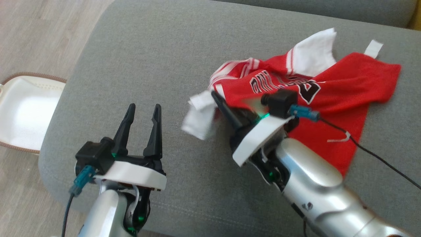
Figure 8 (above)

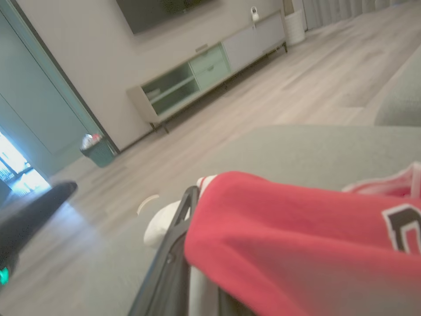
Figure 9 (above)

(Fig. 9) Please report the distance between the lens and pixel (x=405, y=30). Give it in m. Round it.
1.7 meters.
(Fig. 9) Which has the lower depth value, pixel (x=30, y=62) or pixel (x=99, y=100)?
Pixel (x=99, y=100).
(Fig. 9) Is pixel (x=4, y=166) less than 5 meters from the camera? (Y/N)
Y.
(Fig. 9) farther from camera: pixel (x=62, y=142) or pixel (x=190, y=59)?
Pixel (x=62, y=142).
